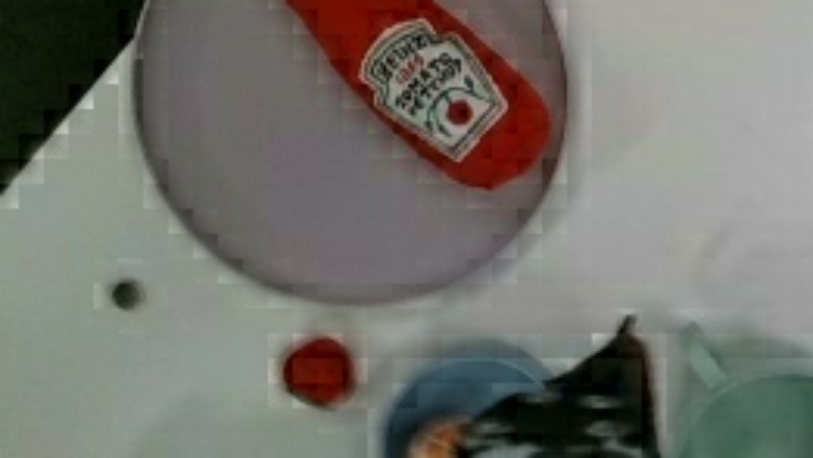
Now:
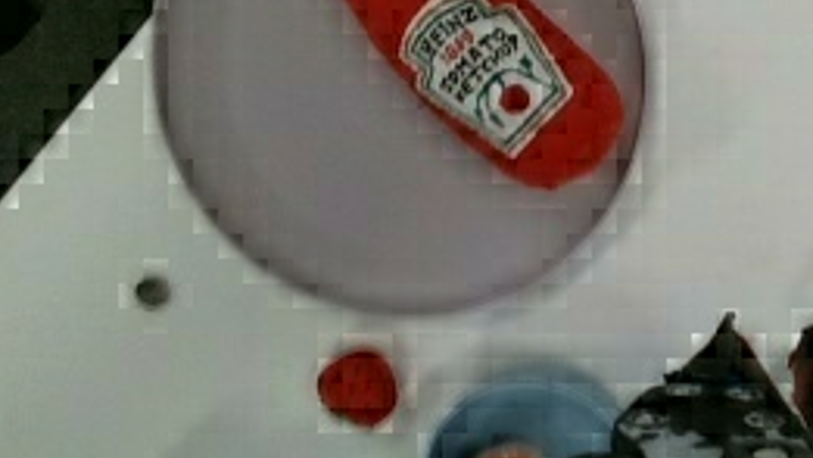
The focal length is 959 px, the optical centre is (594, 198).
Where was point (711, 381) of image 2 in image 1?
on the gripper
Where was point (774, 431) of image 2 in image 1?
on the gripper
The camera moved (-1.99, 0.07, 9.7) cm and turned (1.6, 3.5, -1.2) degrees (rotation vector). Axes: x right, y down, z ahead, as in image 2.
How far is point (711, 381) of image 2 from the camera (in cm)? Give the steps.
Same point in image 1: it moves with the camera, so can't triangulate
Depth: about 14.1 cm
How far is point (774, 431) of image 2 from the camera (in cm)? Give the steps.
Same point in image 1: it moves with the camera, so can't triangulate
Depth: about 12.1 cm
